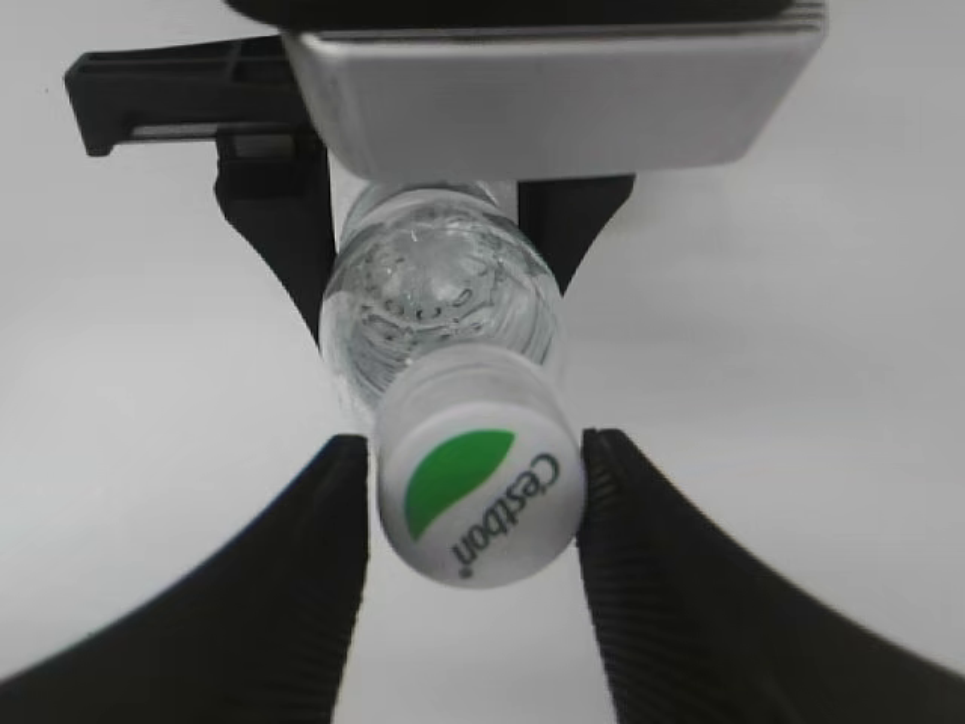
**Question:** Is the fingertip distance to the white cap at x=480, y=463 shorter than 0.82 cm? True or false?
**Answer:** false

